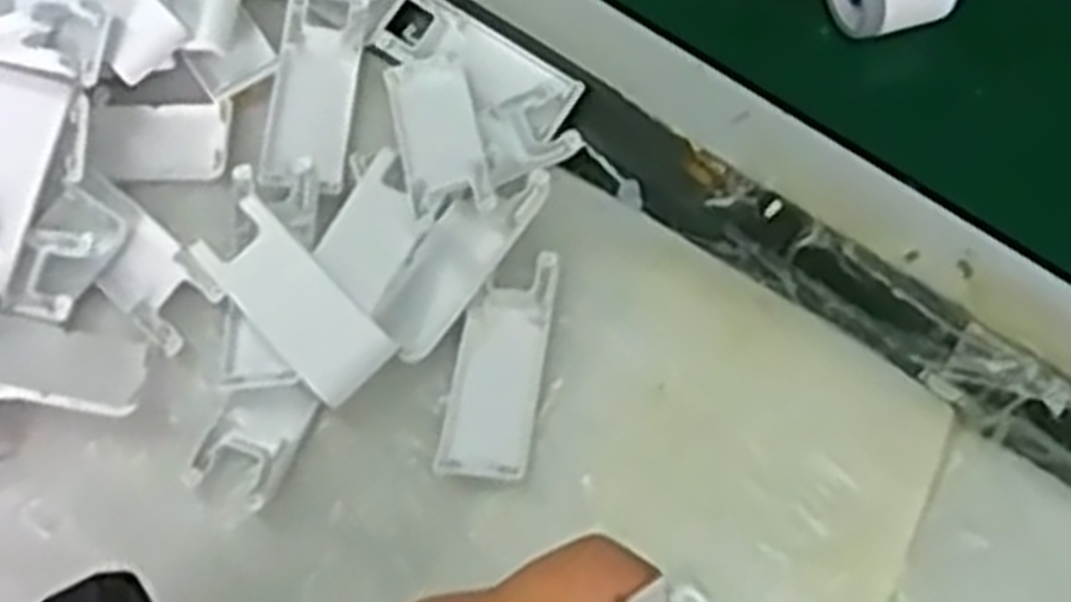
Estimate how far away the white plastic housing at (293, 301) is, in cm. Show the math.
Edges: (196, 242), (346, 401)
Actual size ≈ 9.7 cm
Apparent size = √((346 − 196)² + (401 − 242)²) = 219 px
Focal length ≈ 1290 px
Distance from the camera = focal length × actual size / apparent size = 1290 × 9.7 / 219 = 57.1 cm
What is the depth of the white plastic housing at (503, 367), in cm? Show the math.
Edges: (546, 250), (500, 482)
Actual size ≈ 10.6 cm
Apparent size = √((546 − 500)² + (482 − 250)²) = 237 px
Distance from the camera = focal length × actual size / apparent size = 1290 × 10.6 / 237 = 57.7 cm
